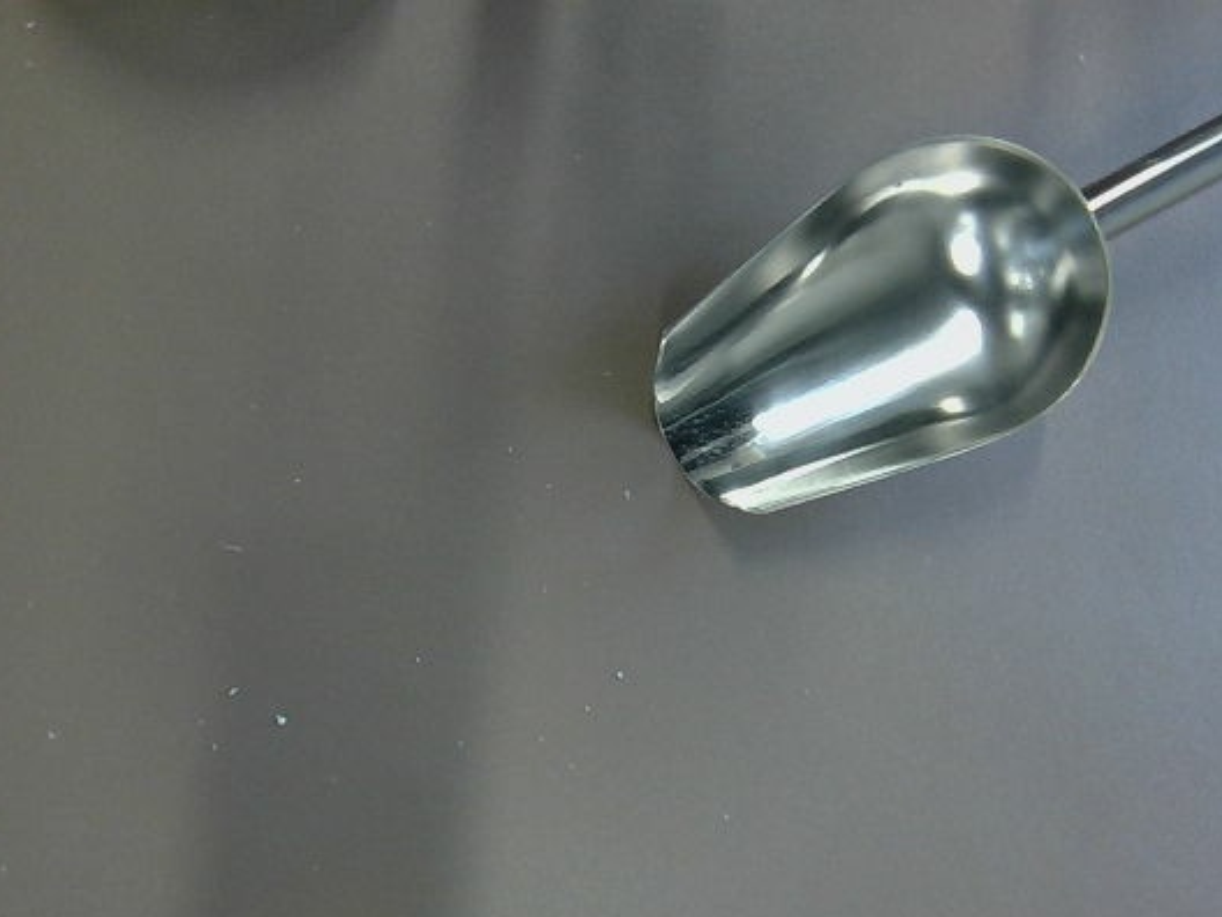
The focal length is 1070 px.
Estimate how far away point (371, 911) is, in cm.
37.2
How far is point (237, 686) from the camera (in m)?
0.373
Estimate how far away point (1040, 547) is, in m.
0.377
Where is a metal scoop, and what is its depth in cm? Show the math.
Location: (892, 327)
Opposite edges: (950, 140), (1071, 382)
Size in the image = sqrt((1071 - 950)^2 + (382 - 140)^2) = 271 px
Actual size: about 8.7 cm
Distance = focal length * actual size / size in the image = 1070 * 8.7 / 271 = 34.4 cm
